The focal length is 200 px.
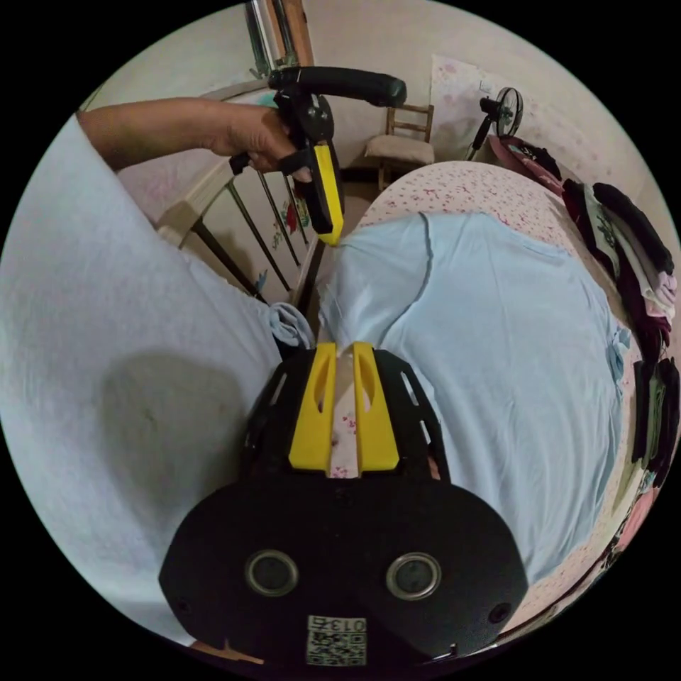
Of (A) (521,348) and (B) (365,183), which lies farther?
(B) (365,183)

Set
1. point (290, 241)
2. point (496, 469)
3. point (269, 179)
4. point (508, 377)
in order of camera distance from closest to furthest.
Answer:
point (496, 469) → point (508, 377) → point (269, 179) → point (290, 241)

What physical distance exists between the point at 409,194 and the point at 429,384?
331 millimetres

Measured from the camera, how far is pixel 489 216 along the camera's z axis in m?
0.26

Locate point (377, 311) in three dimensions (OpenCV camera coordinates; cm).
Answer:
(3.8, -3.9, 21.6)

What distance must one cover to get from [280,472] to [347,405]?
0.14 m

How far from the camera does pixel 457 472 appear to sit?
0.511 ft

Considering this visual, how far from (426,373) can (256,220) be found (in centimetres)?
59.9

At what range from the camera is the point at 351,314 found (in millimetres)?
216

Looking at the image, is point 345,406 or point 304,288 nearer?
point 345,406

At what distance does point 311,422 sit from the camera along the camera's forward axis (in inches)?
2.83

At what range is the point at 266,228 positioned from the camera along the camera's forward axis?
1.766 ft

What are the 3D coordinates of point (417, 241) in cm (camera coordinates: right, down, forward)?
(10.5, -14.8, 24.5)

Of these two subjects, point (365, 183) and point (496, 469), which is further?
point (365, 183)

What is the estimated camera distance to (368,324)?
0.21 metres

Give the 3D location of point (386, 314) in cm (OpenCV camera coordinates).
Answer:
(4.9, -3.6, 21.4)

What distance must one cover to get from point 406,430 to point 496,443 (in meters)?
0.18

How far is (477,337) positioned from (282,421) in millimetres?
220

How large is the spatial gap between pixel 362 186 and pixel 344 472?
196.5cm

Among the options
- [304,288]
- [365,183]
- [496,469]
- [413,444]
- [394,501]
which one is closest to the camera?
[394,501]

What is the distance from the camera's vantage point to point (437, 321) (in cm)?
20.7

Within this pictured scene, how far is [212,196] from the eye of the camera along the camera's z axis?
1.015 feet

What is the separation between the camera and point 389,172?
1138 mm
